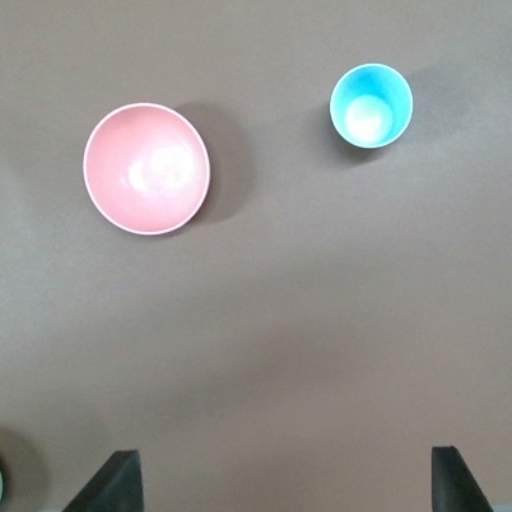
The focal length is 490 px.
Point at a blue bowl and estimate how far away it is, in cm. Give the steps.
Pixel: (371, 101)
Endpoints: (371, 64), (371, 148)
Size in pixels = 148 − 64 = 84 px
Actual size ≈ 8.5 cm
Depth = focal length × actual size ÷ size in pixels = 490 × 8.5 ÷ 84 = 49.6 cm
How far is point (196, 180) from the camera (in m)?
0.547
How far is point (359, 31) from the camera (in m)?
0.521
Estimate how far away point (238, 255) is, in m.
0.570
